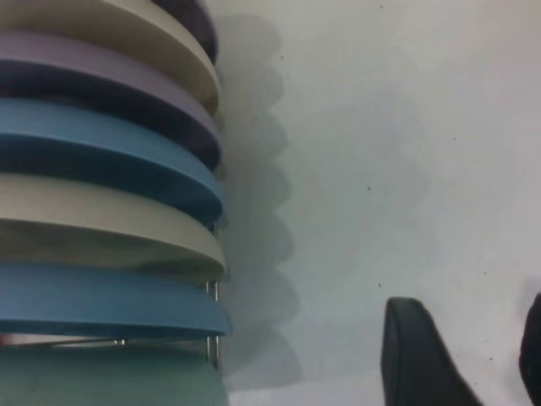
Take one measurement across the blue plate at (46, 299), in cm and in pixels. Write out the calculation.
Actual size ≈ 2.9 cm
Opposite edges: (113, 337), (116, 272)
Size in the image = sqrt((116 - 113)^2 + (337 - 272)^2) = 65 px
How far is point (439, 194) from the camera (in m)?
0.300
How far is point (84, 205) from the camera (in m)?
0.224
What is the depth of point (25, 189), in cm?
21.7
